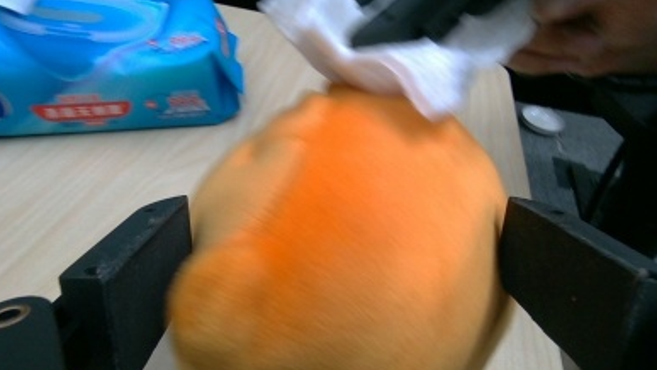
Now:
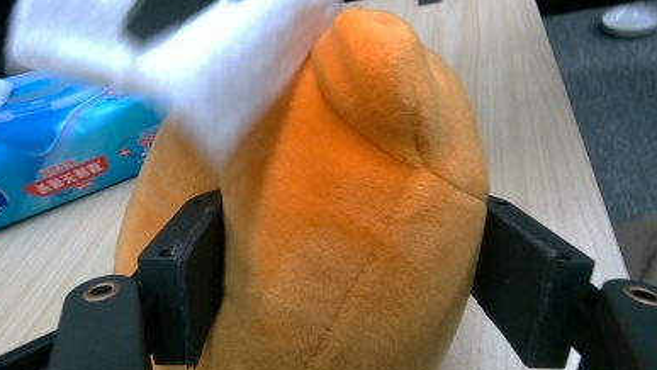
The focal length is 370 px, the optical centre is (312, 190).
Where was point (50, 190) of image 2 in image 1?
[57, 117]
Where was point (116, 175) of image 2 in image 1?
[130, 123]
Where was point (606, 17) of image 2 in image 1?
[526, 112]
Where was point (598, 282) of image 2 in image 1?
hidden
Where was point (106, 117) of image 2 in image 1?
[148, 67]
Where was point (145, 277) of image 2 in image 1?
on the gripper
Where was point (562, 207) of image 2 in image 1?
hidden
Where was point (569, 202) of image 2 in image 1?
hidden
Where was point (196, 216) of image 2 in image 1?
on the gripper
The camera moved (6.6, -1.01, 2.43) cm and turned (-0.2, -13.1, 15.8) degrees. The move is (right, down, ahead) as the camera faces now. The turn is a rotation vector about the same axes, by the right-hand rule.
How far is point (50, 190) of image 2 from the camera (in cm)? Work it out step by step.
Match in image 1: (57, 117)
Lens distortion: small
Without the rotation = (57, 117) rotated by (0.2, 13.1, -15.8) degrees = (157, 177)
Shift in x = 157 - 50 = 107 px
Pixels from centre = 157 - 312 = -155 px
Depth = (focal length × move right - pixels from centre × move ahead) / shift = (370 × 6.6 - (-155) × 2.43) / 107 = (2442 - (-376.65)) / 107 = 2818.65 / 107 = 26.3 cm
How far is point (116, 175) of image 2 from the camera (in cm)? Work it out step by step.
Match in image 1: (130, 123)
Lens distortion: small
Without the rotation = (130, 123) rotated by (0.2, 13.1, -15.8) degrees = (215, 164)
Shift in x = 215 - 116 = 99 px
Pixels from centre = 215 - 312 = -97 px
Depth = (focal length × move right - pixels from centre × move ahead) / shift = (370 × 6.6 - (-97) × 2.43) / 99 = (2442 - (-235.71)) / 99 = 2677.71 / 99 = 27.0 cm
